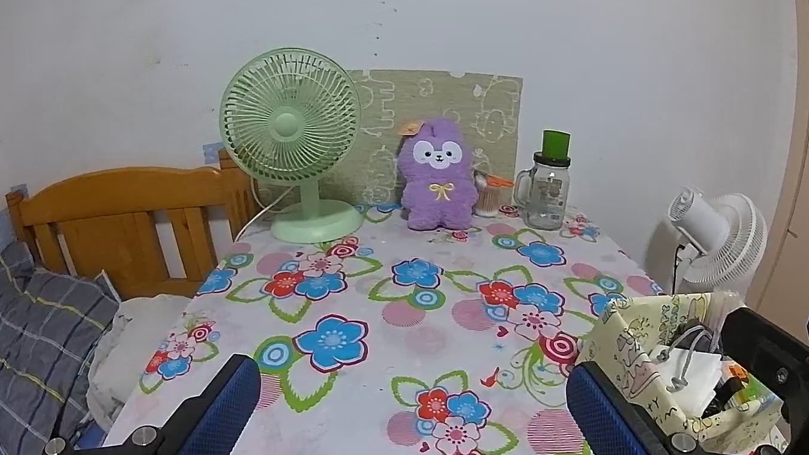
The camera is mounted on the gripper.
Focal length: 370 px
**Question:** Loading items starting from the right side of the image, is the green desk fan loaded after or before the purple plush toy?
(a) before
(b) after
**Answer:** b

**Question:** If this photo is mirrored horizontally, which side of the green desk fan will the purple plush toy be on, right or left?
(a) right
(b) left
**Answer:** b

